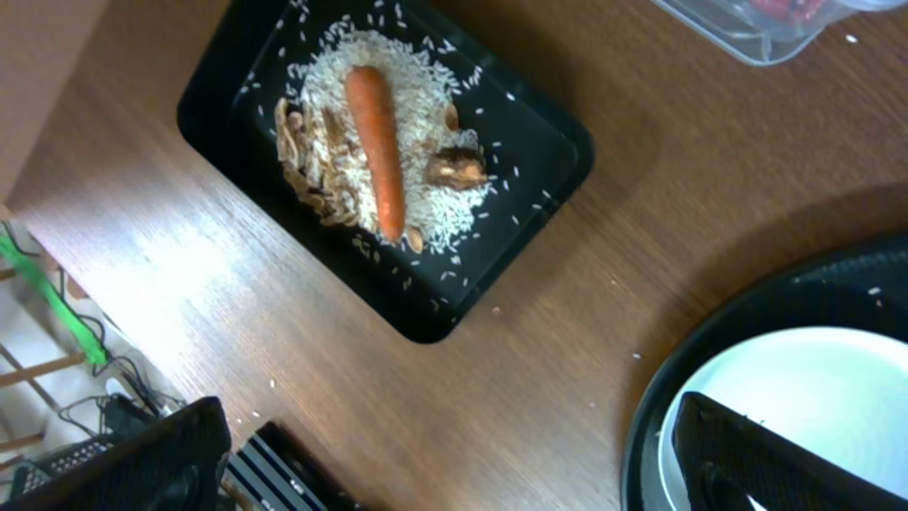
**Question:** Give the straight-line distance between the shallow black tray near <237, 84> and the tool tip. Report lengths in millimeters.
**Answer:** 371 millimeters.

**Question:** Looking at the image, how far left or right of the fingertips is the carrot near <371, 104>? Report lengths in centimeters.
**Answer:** 6 centimeters to the left.

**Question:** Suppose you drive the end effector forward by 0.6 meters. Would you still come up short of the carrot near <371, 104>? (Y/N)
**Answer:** N.

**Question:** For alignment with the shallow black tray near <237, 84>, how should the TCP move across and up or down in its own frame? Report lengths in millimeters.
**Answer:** 177 millimeters to the left; 34 millimeters up.

